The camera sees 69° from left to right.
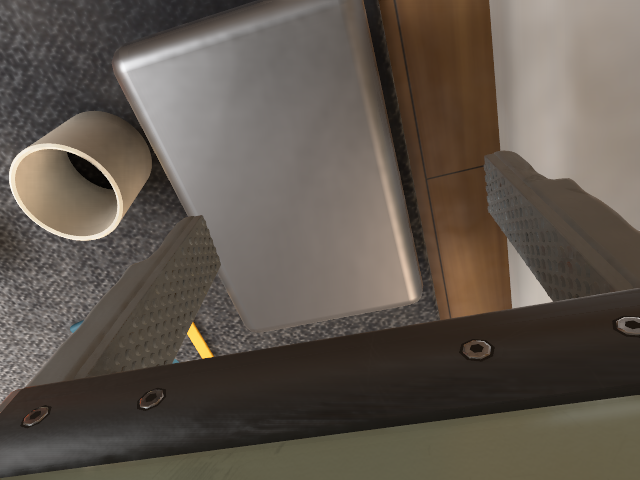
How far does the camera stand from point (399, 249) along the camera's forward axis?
307mm

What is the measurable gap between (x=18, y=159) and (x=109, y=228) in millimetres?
65

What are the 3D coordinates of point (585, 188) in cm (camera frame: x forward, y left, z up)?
(23.9, -13.6, 2.6)

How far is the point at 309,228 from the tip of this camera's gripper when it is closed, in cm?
11.5

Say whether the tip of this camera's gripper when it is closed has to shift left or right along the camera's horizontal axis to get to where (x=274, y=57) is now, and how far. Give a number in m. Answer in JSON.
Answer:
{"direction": "left", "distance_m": 0.033}

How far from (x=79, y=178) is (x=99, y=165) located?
8.7 centimetres

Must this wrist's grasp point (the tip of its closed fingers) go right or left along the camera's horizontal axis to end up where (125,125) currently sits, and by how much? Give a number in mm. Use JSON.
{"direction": "left", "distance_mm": 146}

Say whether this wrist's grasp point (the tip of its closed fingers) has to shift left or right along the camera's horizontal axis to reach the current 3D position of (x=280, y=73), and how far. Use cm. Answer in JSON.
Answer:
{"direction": "left", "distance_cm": 3.0}

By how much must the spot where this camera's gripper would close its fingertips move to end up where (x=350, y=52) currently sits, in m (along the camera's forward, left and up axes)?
(0.053, -0.006, 0.085)

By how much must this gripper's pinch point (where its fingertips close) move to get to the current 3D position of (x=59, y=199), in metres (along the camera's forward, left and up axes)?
(0.145, 0.194, 0.018)

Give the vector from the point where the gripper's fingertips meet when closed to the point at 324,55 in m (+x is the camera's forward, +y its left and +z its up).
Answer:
(0.054, 0.007, 0.084)

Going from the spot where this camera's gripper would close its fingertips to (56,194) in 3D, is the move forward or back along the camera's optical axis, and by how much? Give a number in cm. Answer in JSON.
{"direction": "forward", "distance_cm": 14.4}

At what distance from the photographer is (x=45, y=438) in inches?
2.81

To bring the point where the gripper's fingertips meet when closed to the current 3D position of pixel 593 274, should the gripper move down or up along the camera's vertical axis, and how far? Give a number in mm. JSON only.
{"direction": "down", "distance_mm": 18}

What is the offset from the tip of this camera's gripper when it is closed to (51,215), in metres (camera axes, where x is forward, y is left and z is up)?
(0.132, 0.192, 0.006)

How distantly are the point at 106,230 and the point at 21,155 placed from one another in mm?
65

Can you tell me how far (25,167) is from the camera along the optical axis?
298 millimetres

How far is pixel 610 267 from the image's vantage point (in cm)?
9.4

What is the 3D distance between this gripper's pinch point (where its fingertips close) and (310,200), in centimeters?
10.4

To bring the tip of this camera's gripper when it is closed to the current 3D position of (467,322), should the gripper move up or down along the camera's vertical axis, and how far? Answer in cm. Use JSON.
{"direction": "down", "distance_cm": 2.3}
